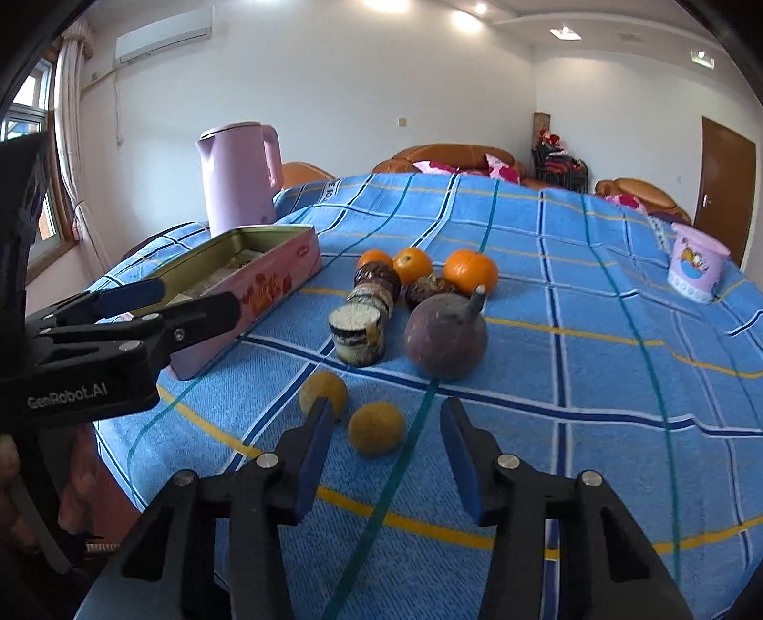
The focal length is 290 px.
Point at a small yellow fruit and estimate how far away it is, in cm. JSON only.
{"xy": [376, 426], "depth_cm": 12.6}
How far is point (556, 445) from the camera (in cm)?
12.1
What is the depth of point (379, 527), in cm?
10.0
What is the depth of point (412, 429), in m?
0.141
